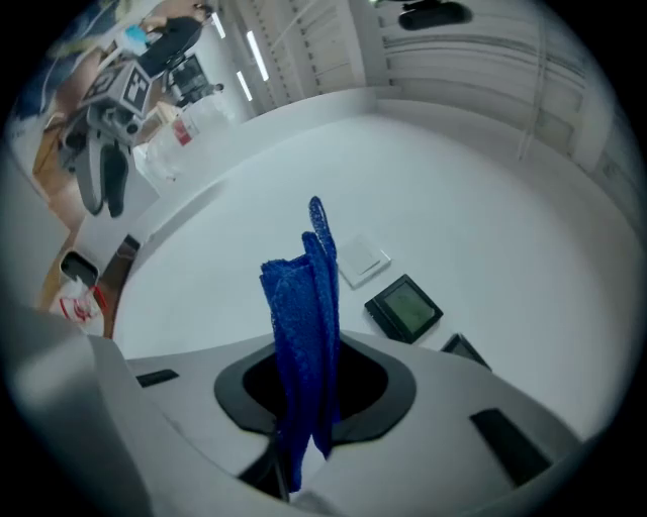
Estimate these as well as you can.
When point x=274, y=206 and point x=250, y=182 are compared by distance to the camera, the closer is point x=274, y=206.
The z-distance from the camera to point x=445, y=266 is 231 mm.
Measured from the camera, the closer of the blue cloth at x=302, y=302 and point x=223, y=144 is the blue cloth at x=302, y=302.
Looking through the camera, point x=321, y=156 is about 633 mm away.
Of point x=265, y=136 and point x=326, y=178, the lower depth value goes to point x=326, y=178.
